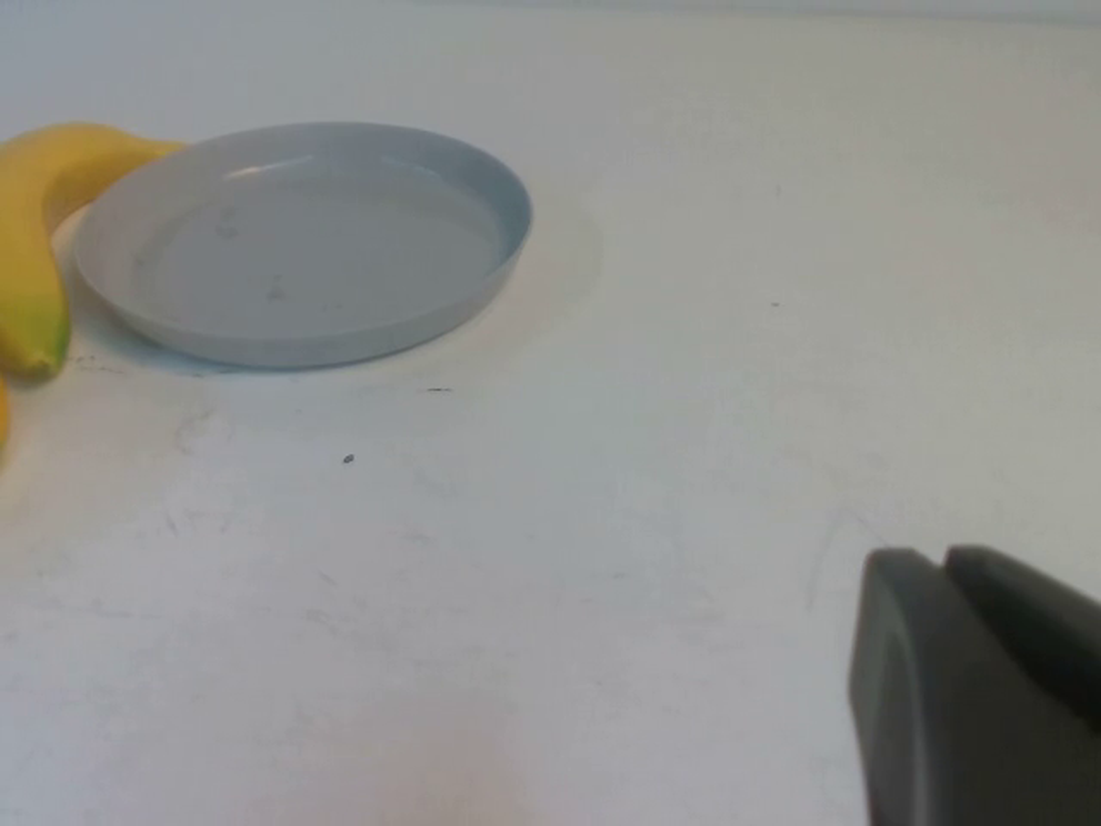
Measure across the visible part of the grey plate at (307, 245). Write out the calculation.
Physical size ≈ 17.8 cm
Edge pixels: (76, 245), (522, 245)
Apparent size = 522 - 76 = 446 px
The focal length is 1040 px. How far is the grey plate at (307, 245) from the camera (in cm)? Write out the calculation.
Distance from the camera = focal length * physical size / apparent size = 1040 * 17.8 / 446 = 41.5 cm
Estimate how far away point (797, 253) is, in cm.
46.4
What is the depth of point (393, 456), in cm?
35.0
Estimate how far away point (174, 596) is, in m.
0.299
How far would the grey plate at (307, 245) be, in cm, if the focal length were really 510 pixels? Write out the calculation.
Distance from the camera = focal length * physical size / apparent size = 510 * 17.8 / 446 = 20.4 cm
